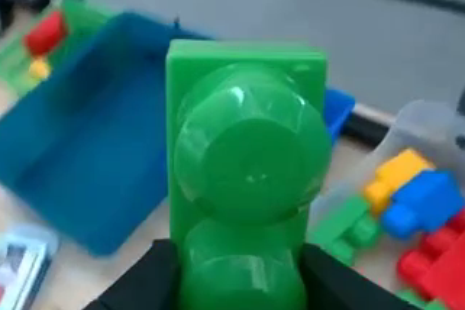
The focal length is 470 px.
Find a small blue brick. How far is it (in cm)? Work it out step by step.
Pixel: (429, 200)
Edges: (388, 232), (454, 180)
Size in the image = √((454 − 388)² + (232 − 180)²) = 84 px
Real size ≈ 6.4 cm
Distance from the camera = focal length × real size / size in the image = 470 × 6.4 / 84 = 35.8 cm
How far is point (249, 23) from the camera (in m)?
2.022
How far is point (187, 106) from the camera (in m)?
0.092
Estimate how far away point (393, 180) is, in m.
0.384
